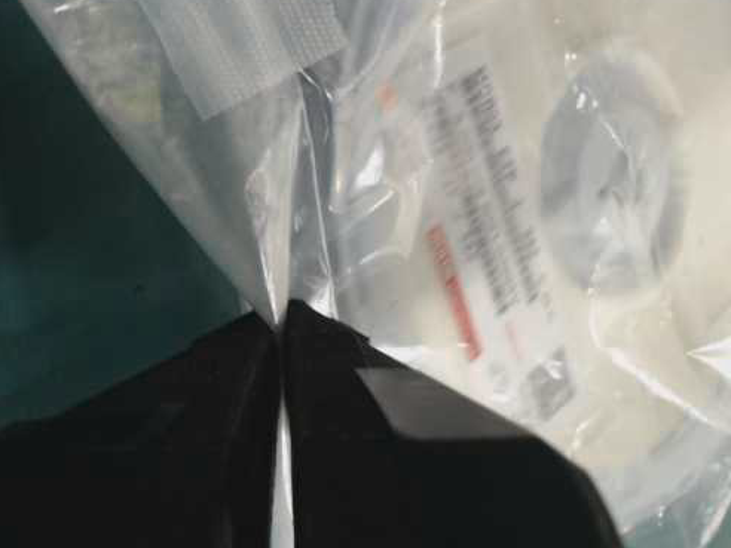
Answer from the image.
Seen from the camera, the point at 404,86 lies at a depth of 18.3cm.
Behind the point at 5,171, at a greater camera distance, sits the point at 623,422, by 10.4cm.
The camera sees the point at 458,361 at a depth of 19.5cm.
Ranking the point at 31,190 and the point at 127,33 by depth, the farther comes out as the point at 127,33.
